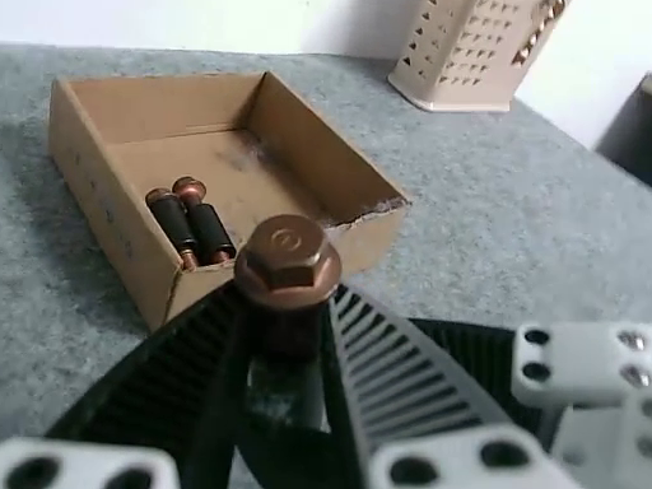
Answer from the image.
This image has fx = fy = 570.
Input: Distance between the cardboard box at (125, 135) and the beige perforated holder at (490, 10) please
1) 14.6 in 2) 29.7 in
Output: 1
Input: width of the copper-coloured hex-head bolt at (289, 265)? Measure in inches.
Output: 0.9 in
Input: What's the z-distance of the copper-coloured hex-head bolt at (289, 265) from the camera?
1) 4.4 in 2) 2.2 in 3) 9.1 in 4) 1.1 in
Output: 1
